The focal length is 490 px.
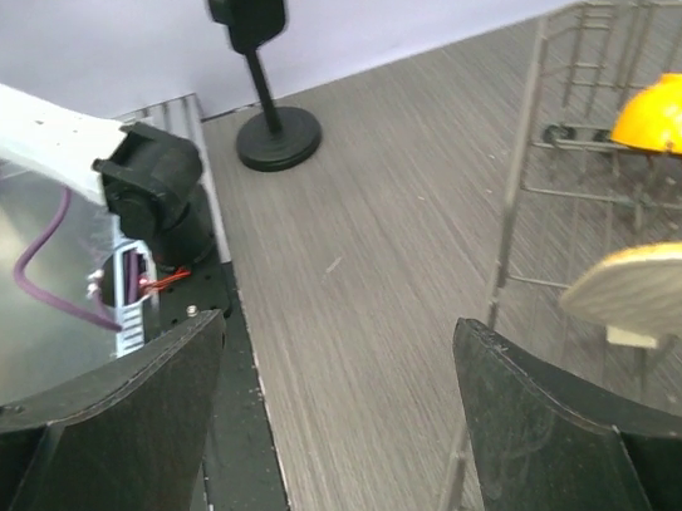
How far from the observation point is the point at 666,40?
0.645m

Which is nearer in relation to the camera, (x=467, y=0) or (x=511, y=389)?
(x=511, y=389)

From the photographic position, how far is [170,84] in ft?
2.366

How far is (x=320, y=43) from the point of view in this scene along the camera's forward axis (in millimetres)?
742

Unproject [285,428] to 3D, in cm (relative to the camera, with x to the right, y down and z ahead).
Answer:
(-4.6, 14.4, 40.4)

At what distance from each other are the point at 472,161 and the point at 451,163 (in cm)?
2.4

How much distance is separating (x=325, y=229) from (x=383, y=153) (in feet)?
0.429

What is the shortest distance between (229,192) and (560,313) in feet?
1.279

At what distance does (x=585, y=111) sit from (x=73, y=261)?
2.015ft

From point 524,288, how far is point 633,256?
0.235 m

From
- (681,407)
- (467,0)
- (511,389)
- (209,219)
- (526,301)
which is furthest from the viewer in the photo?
(467,0)

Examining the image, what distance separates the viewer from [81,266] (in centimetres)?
55.6

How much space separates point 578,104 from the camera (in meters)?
0.596

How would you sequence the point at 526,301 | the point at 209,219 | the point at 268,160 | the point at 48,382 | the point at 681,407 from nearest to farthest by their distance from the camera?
the point at 681,407
the point at 526,301
the point at 48,382
the point at 209,219
the point at 268,160

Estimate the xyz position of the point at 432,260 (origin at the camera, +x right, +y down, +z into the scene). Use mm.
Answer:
(91, 5, 487)

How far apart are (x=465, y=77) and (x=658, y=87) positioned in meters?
0.274

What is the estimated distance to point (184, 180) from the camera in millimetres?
437

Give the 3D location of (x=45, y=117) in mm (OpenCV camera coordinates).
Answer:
(-250, -117, 419)

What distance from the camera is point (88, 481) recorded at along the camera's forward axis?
7.3cm

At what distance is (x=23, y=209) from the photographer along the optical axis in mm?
637

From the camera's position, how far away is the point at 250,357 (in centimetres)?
45.0

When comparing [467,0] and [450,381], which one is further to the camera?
[467,0]
